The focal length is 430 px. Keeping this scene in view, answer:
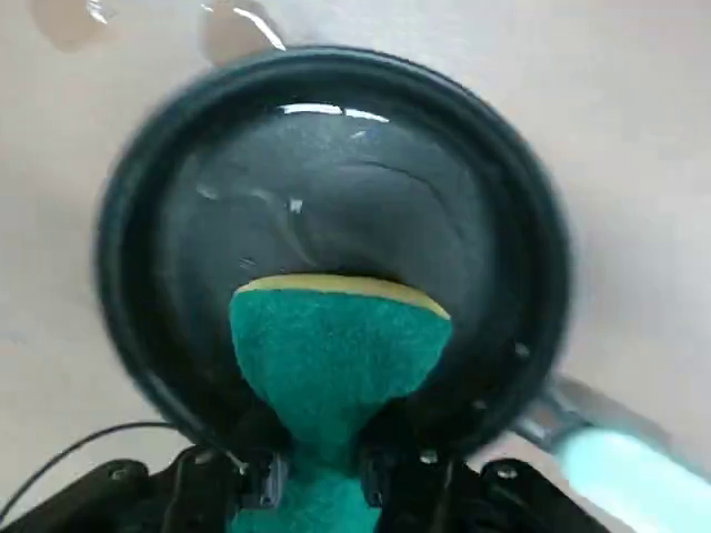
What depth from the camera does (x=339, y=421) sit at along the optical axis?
0.404ft

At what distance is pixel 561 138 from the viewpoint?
0.481 feet

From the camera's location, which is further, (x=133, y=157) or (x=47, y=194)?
(x=47, y=194)

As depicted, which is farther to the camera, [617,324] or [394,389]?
[617,324]

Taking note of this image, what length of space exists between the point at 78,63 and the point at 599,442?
0.227m

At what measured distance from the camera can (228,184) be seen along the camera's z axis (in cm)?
16.0

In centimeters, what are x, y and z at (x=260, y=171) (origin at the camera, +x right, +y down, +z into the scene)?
(-3.6, -3.7, 15.7)

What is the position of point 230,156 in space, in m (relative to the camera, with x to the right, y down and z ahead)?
(-0.046, -0.041, 0.154)

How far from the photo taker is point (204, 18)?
0.476 ft

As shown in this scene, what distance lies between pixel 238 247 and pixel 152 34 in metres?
0.080

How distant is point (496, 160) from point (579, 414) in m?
0.096

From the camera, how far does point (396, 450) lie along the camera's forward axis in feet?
0.353

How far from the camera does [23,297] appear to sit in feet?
0.628

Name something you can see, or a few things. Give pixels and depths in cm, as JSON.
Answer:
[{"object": "black pan", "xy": [334, 222], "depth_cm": 16.3}, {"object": "sponge", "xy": [334, 355], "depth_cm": 12.2}]

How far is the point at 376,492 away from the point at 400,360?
3.5cm

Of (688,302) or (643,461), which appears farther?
(688,302)

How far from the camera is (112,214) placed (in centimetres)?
14.7

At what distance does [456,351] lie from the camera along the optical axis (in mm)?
176
